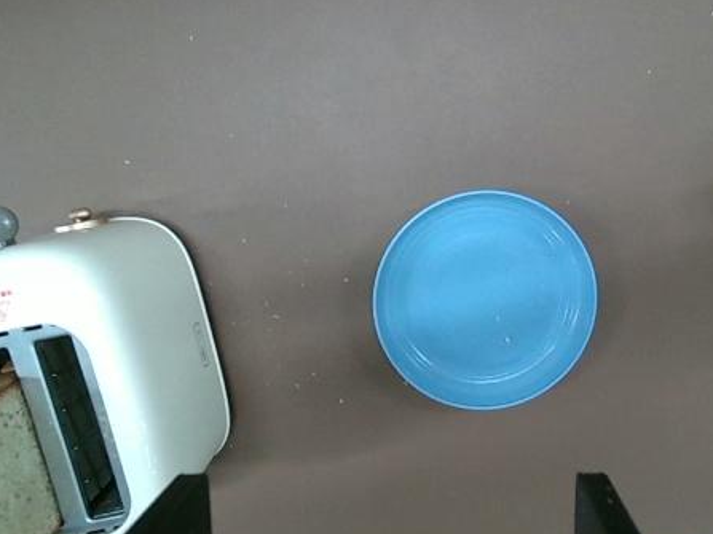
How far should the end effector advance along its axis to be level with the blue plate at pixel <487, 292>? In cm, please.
39.6
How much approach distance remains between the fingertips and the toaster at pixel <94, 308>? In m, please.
0.231
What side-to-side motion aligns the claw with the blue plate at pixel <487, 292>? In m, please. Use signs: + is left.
-0.057
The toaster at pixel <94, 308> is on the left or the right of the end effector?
left
